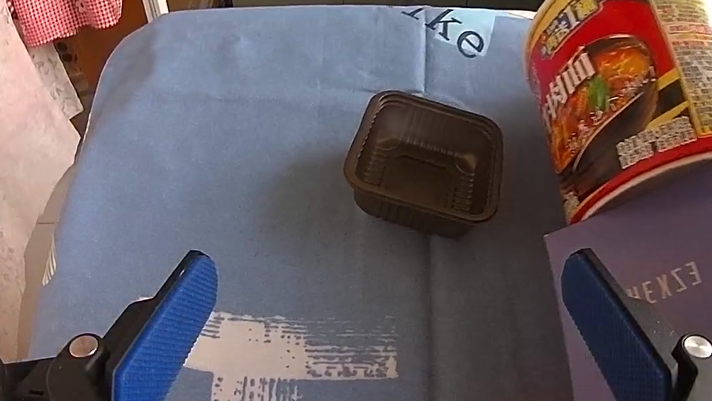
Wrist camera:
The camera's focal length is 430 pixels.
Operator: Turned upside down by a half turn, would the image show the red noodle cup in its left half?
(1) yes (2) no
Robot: 1
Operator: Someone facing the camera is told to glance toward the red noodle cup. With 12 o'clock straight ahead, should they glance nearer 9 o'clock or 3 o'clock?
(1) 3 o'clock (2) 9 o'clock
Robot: 2
